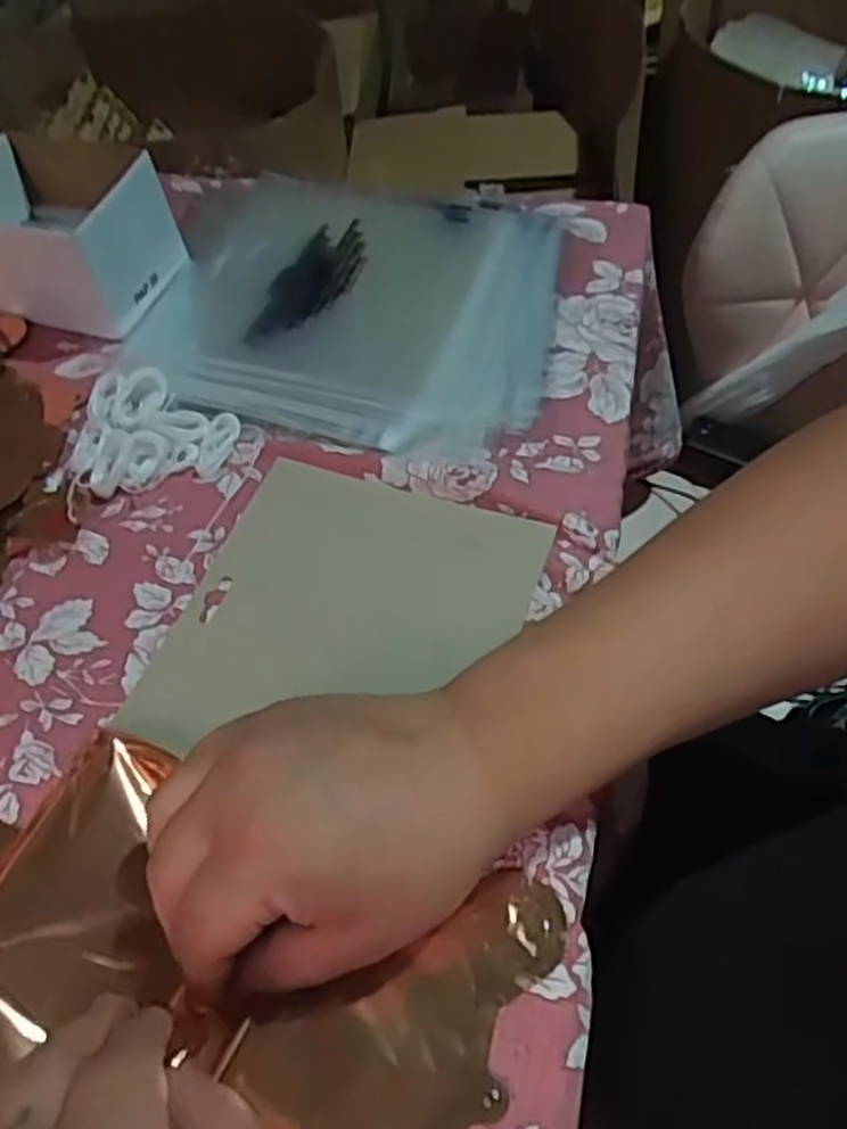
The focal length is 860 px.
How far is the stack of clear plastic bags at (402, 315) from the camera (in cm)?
55.9
